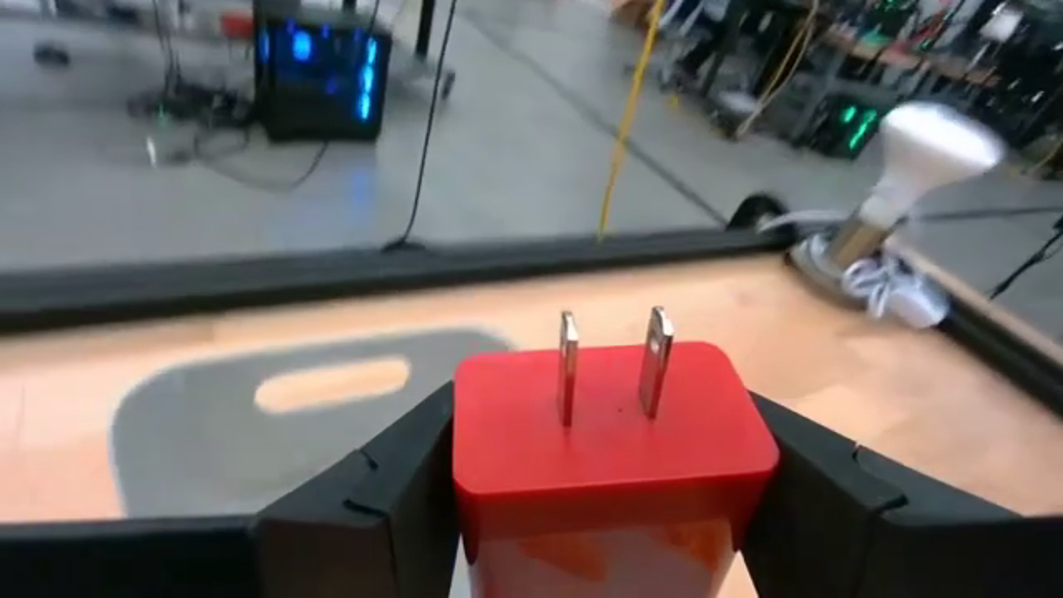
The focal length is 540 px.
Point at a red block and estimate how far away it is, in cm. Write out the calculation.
Location: (607, 504)
Endpoints: (454, 470), (773, 470)
Size in pixels = 773 − 454 = 319 px
Real size ≈ 4.4 cm
Depth = focal length × real size ÷ size in pixels = 540 × 4.4 ÷ 319 = 7.4 cm
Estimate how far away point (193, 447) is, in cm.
18.6
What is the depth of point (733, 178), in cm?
332.2
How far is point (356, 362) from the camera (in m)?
0.209
